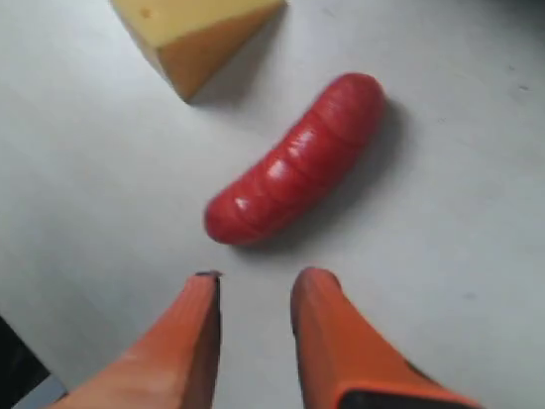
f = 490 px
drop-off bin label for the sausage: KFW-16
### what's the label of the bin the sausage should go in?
the sausage should go in the bin labelled KFW-16.

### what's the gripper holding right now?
it isn't holding anything, there's nothing between its orange fingers.

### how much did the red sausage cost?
i can't tell what the sausage cost from a photo.

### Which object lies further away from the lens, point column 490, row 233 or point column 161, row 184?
point column 161, row 184

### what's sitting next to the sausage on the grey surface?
a yellow piece that looks like cheese is next to the sausage.

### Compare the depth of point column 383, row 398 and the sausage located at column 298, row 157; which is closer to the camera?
point column 383, row 398

